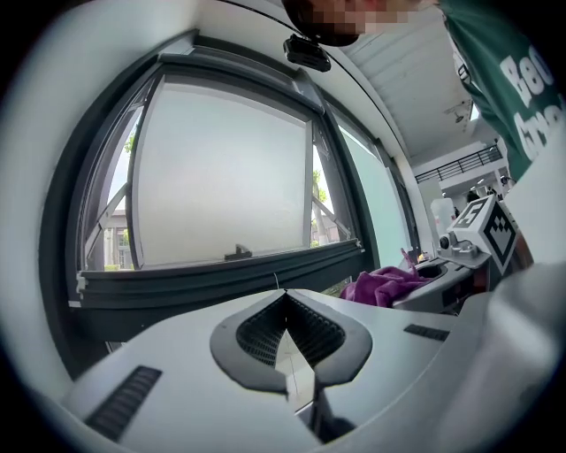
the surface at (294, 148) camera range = 649 mm
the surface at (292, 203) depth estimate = 641 mm
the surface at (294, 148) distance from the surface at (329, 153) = 191 mm
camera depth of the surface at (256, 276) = 241 mm
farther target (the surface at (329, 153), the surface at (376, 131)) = the surface at (376, 131)
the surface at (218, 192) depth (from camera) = 457 mm
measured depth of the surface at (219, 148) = 448 mm
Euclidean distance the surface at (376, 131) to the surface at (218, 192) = 2258 mm
